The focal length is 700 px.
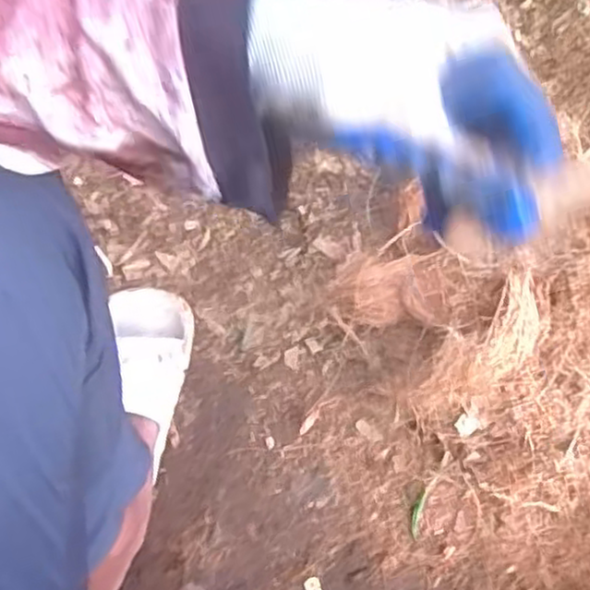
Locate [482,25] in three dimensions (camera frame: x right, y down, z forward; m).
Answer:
(0.073, -0.102, 0.270)

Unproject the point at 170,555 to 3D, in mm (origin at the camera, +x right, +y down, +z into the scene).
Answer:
(-124, 267, 719)

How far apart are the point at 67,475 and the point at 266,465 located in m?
0.325

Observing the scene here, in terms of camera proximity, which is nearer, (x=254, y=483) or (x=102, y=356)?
(x=102, y=356)

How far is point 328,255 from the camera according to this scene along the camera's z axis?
30.81 inches

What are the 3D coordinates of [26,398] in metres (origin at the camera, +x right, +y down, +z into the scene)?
(-0.147, 0.060, 0.418)

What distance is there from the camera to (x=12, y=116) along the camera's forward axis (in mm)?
308

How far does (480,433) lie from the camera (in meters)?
0.650

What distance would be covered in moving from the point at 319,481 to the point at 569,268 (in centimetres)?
33.9

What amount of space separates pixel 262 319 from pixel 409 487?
0.799ft

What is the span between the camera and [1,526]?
0.418 metres

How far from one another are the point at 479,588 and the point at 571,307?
30.1 cm

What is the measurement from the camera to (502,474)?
0.646 metres

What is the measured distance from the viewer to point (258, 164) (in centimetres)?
30.6

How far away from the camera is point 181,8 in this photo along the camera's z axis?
279mm

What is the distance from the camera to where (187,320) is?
0.776 m

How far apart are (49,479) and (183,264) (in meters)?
0.421

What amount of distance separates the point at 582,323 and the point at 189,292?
0.428 meters

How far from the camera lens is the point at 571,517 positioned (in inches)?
25.30
